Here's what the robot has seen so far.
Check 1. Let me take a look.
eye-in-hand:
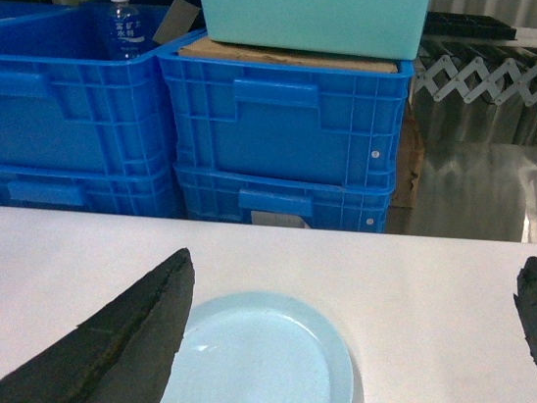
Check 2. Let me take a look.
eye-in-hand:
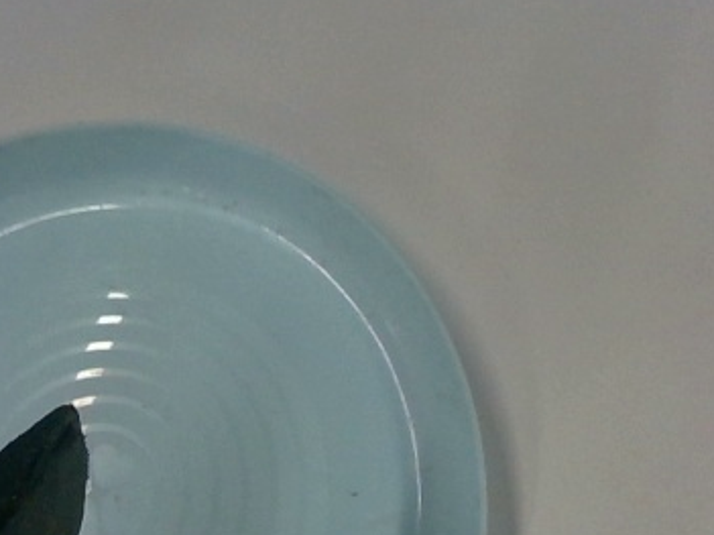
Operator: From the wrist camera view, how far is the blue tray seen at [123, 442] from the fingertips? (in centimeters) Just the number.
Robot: 12.0
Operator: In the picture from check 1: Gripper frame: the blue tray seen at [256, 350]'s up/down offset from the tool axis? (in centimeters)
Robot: down by 25.3
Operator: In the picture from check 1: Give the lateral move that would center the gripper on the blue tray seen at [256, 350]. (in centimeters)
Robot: left by 6.9
